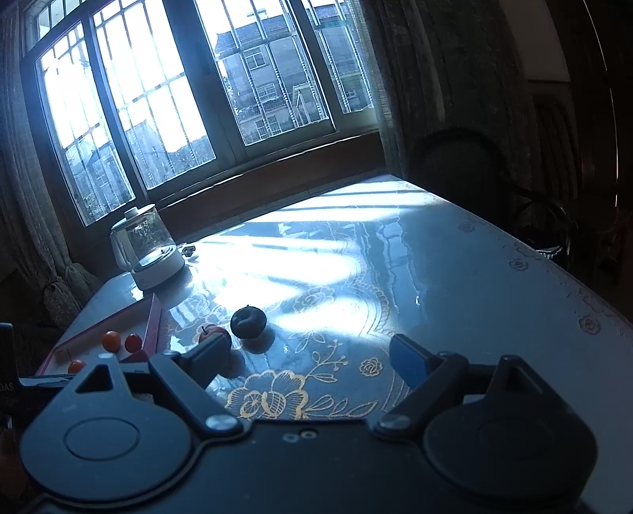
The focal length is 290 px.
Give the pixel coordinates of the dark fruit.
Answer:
(247, 322)

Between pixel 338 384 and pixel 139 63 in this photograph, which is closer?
pixel 338 384

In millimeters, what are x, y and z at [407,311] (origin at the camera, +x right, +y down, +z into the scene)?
(102, 44, 298)

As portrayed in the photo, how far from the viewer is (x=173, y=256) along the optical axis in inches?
24.05

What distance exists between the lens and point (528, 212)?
1055mm

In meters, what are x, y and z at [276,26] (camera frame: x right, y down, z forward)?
(-0.160, -1.125, 1.006)

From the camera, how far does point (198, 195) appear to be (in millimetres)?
1145

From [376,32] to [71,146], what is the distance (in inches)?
59.64

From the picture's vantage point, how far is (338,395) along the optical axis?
23.5cm

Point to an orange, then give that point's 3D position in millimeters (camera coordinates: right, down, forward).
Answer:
[110, 341], at (-333, 119, 398)

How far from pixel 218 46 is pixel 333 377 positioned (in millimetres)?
1417

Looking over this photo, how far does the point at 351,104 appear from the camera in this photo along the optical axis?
3.643 feet

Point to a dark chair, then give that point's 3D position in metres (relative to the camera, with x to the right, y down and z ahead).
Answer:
[459,174], at (0.590, -0.378, 1.020)

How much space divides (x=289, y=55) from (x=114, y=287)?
3.897 feet

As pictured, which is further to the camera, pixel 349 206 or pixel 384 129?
pixel 384 129

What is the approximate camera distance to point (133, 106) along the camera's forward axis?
1054 millimetres

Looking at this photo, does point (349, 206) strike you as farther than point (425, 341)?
Yes

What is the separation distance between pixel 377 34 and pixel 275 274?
96.4cm

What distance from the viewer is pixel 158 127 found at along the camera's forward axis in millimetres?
1121

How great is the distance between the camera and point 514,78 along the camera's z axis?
0.795 m
